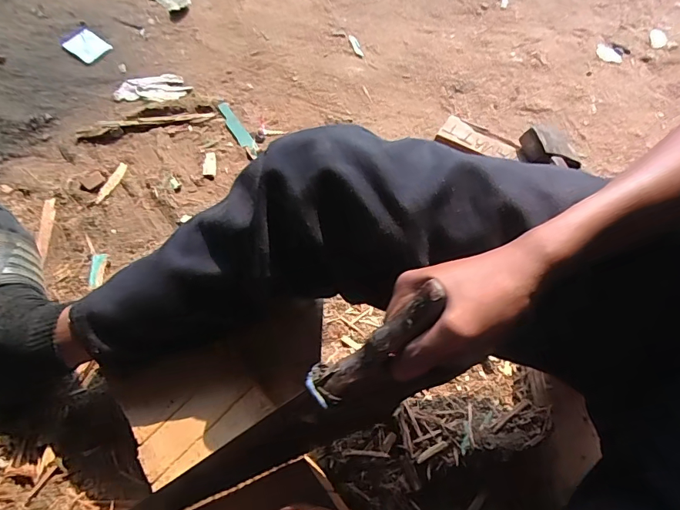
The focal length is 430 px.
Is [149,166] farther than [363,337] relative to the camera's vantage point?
Yes

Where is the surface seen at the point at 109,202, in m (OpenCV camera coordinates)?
(-0.350, -0.080, 0.669)

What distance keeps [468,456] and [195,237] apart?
14.76 inches

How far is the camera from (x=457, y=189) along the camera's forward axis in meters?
0.326

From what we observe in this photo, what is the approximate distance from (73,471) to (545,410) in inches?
21.09

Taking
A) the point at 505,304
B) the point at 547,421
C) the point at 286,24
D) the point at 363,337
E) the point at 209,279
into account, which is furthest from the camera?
the point at 286,24

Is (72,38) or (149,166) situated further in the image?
(72,38)

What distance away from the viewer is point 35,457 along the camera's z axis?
48.5 cm

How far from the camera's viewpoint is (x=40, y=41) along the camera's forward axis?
829 mm

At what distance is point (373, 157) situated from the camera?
0.334 metres

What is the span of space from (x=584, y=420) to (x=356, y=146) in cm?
41.3

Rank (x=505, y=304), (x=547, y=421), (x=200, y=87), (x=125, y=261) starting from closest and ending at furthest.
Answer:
(x=505, y=304), (x=547, y=421), (x=125, y=261), (x=200, y=87)

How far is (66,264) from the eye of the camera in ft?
2.022

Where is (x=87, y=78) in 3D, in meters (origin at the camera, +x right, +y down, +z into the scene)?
(-0.457, -0.320, 0.801)

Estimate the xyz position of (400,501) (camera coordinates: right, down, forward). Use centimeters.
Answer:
(6.7, 27.3, 46.9)

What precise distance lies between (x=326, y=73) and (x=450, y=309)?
2.244 ft

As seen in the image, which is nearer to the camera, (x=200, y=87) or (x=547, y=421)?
(x=547, y=421)

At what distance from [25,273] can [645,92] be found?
1061 mm

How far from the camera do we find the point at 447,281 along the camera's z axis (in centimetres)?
26.9

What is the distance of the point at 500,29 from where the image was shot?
0.908 metres

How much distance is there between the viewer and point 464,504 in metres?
0.467

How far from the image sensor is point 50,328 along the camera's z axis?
46.1 centimetres

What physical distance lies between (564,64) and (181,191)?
0.773 meters
